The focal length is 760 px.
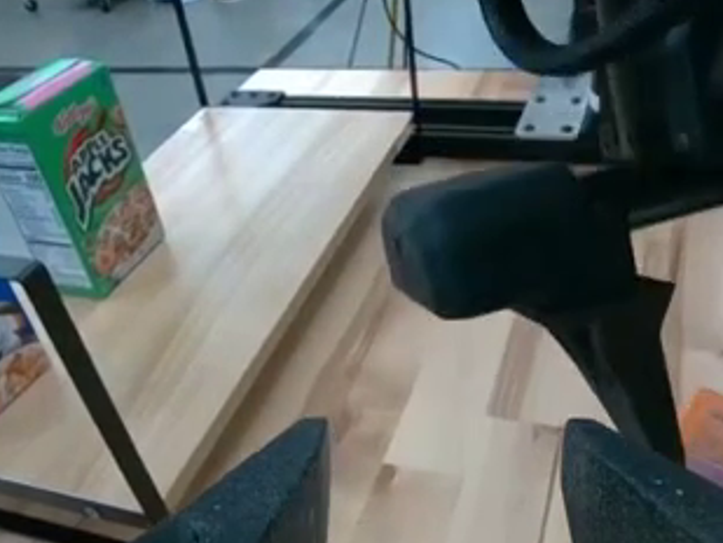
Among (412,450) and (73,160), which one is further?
(73,160)

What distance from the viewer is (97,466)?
0.355m

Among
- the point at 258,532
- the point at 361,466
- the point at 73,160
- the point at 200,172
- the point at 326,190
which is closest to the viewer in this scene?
the point at 258,532

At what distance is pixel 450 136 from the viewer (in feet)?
2.071

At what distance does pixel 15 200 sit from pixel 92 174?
0.044 meters

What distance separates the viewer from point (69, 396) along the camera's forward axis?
0.397m

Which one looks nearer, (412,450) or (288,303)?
(412,450)

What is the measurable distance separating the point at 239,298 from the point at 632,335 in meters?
0.300

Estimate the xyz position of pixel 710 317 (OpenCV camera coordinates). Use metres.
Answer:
(0.207, 0.027, 0.444)

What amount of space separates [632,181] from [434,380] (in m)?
0.267

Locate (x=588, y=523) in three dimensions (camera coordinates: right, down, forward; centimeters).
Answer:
(2.8, 3.2, 9.2)

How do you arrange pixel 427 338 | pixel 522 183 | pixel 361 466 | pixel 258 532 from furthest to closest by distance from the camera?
pixel 427 338 > pixel 361 466 > pixel 522 183 > pixel 258 532

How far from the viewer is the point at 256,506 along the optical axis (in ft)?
0.247

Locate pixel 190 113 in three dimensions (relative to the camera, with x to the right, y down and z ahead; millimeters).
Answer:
(-654, -603, 2971)

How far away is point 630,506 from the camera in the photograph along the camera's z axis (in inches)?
3.18

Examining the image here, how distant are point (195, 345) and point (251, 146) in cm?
23.8

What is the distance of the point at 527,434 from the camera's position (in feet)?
1.285

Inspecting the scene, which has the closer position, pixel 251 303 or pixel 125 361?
pixel 125 361

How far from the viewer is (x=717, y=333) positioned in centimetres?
43.2

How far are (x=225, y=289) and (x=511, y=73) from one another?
1.380 feet

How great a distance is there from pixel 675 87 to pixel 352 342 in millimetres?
317

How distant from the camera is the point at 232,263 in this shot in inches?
18.88

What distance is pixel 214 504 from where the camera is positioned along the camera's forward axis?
0.076 m
